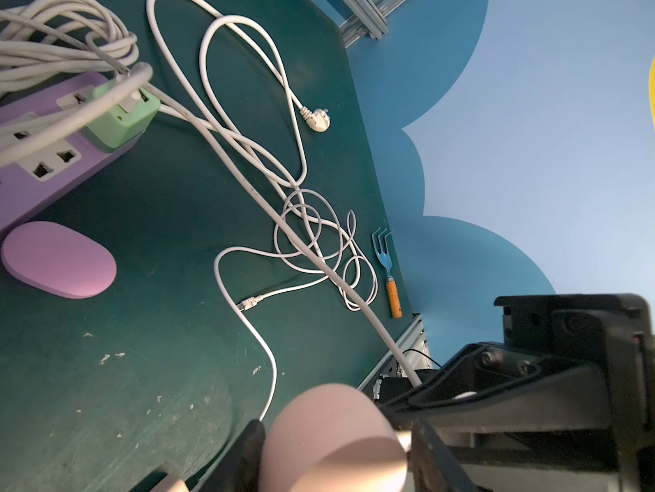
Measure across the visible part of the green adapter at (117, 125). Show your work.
Physical size ≈ 5.4 cm
Edge pixels: (93, 142), (157, 98)
Apparent size = √((157 − 93)² + (142 − 98)²) = 78 px
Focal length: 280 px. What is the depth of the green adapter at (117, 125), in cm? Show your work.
Distance = focal length × physical size ÷ apparent size = 280 × 5.4 ÷ 78 = 19.4 cm
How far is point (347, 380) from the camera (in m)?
0.459
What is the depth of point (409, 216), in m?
0.710
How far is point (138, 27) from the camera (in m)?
0.275
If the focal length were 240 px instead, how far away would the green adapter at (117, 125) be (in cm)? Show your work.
Distance = focal length × physical size ÷ apparent size = 240 × 5.4 ÷ 78 = 16.6 cm
